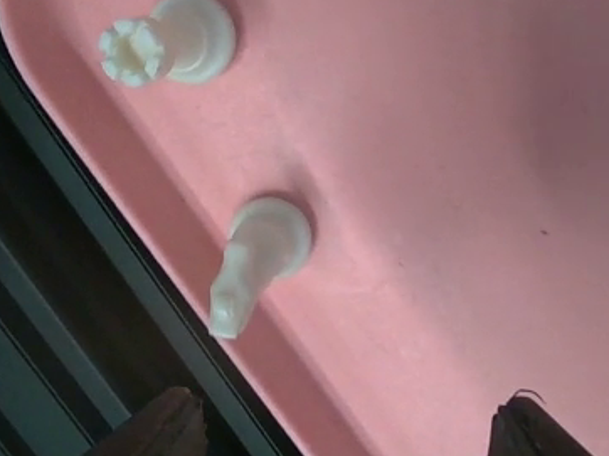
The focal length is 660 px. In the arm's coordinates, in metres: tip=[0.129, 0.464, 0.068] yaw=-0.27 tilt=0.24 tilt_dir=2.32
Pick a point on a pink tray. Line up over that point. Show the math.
Pink tray: pixel (556, 71)
Going straight down, the gripper lands at: (401, 285)
Offset right in the image: about 0.027 m
Offset up in the image: about 0.046 m
Image right, in the arm's axes = (cos(yaw), sin(yaw)) = (cos(-0.27), sin(-0.27)) = (0.964, -0.267)
Image up, in the arm's axes = (-sin(yaw), cos(yaw)) = (0.267, 0.964)
Move = offset right * image right + offset up * image up = 0.027 * (0.964, -0.267) + 0.046 * (0.267, 0.964) = (0.038, 0.037) m
Goal = tip + move = (0.129, 0.464) + (0.038, 0.037) = (0.167, 0.501) m
Length of the move = sqrt(0.038^2 + 0.037^2) = 0.053 m
Lined up before moving (within 0.02 m)? 0.053 >= 0.02, so no
